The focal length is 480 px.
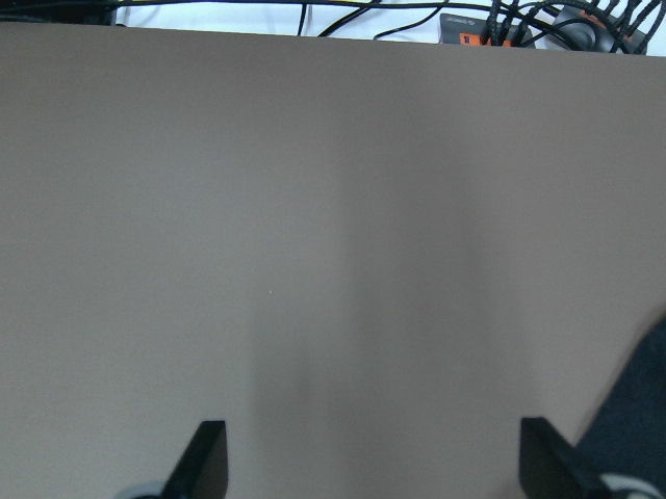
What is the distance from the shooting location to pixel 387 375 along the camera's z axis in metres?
0.295

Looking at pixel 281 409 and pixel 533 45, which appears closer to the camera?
pixel 281 409

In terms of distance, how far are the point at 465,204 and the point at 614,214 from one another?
4.54 inches

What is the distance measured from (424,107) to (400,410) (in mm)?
234

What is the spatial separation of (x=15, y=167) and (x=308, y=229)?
0.208 m

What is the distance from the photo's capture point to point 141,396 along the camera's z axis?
27.4cm

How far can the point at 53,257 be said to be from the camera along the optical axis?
30.8 centimetres

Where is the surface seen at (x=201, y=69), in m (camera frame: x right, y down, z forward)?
(-0.106, -0.147, 0.389)

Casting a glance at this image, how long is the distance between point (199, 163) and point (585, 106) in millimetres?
315

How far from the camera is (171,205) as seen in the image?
0.334 metres

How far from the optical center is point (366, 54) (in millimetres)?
403

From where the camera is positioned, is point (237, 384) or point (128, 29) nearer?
point (237, 384)

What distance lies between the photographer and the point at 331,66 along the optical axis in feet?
1.300

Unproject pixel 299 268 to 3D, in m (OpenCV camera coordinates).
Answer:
(-0.023, 0.011, 0.322)

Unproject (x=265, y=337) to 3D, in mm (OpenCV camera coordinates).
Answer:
(-42, 52, 298)

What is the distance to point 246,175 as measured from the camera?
1.152 ft

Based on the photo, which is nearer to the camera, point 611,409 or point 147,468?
point 147,468

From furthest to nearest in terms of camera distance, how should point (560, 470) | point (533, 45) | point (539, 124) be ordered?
point (533, 45) > point (539, 124) > point (560, 470)

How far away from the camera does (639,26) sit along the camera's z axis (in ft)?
1.675

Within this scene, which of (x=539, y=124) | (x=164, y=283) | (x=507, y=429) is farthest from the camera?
(x=539, y=124)

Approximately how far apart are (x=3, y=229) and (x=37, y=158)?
0.058 meters

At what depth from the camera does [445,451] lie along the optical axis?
0.911ft

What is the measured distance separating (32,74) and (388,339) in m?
0.336
